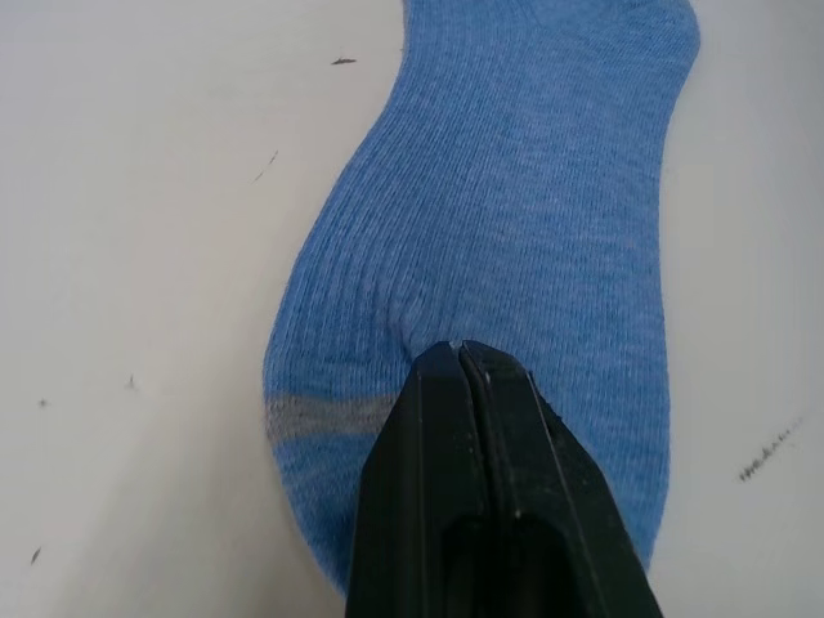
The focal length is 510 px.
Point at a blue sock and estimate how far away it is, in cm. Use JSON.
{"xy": [491, 215], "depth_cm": 11.3}
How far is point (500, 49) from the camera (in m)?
0.141
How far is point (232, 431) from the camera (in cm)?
9.7
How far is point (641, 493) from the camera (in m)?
0.087
